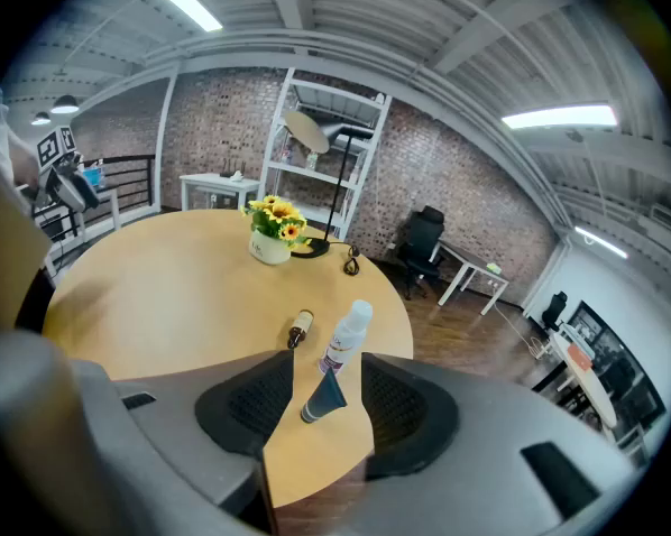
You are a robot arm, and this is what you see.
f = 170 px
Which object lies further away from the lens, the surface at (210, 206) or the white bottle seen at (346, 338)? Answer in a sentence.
Comparing how far the surface at (210, 206) and the white bottle seen at (346, 338) are from the camera, the farther is the surface at (210, 206).

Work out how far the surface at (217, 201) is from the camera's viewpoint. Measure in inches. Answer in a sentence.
The distance between the lens and the surface at (217, 201) is 86.3 inches.

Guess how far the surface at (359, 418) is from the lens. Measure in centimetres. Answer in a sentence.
The camera sees the surface at (359, 418) at a depth of 19.0 centimetres.

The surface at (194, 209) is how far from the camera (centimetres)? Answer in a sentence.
From the lens, the surface at (194, 209) is about 221.1 centimetres away.

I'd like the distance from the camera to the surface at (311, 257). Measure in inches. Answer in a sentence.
The z-distance from the camera to the surface at (311, 257) is 22.4 inches.

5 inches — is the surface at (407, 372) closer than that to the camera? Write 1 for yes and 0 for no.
1

